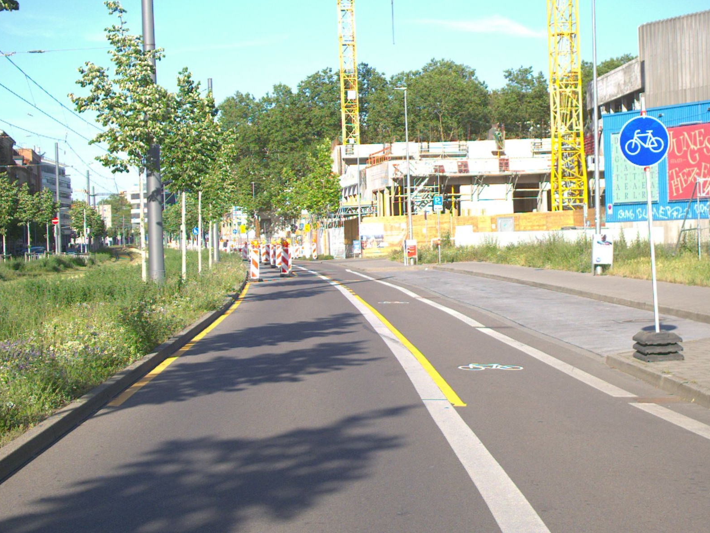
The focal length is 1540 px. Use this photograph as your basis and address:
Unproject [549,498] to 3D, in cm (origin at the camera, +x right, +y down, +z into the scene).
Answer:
(115, 136, 915)

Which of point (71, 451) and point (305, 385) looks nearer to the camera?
point (71, 451)

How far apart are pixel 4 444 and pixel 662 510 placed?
4.51 metres

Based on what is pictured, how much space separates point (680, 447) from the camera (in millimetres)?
11350

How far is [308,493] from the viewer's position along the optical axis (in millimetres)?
9181

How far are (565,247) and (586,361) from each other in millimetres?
39134

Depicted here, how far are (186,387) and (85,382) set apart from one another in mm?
1692

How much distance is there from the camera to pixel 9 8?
45.3 ft

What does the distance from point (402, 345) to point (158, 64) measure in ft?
38.1

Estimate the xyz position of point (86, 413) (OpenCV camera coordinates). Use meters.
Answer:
(-2.23, 1.21, 12.83)

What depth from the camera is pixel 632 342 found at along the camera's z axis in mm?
22187

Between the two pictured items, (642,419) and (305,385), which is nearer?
(642,419)

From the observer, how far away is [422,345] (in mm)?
21560

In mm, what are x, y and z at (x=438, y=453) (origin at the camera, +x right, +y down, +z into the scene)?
(599, 1323, 11024)

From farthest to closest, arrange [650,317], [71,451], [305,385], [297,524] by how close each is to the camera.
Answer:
[650,317], [305,385], [71,451], [297,524]

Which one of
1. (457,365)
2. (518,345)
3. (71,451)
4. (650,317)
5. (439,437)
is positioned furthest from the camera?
(650,317)

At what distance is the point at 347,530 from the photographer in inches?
317

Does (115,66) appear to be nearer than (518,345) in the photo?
No

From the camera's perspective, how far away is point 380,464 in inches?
409

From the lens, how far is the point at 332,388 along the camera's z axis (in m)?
15.8

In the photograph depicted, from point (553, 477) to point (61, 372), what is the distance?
5522 mm

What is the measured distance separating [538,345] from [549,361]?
8.55ft

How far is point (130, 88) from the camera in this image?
3203 centimetres
